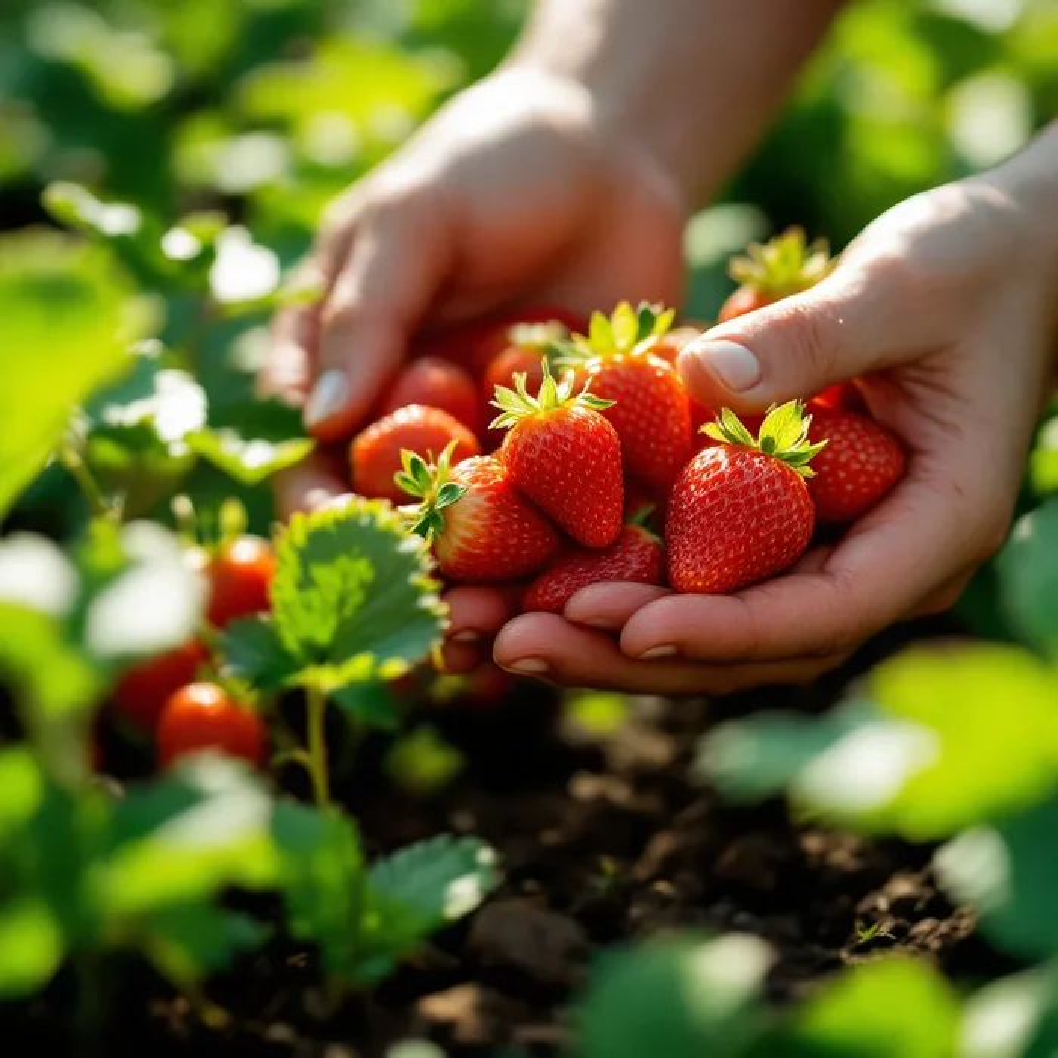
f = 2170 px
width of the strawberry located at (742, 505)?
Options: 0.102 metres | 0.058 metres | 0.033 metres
0.033 metres
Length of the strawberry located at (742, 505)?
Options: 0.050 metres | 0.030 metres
0.050 metres
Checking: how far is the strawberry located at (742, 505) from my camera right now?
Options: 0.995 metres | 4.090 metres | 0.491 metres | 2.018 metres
0.491 metres
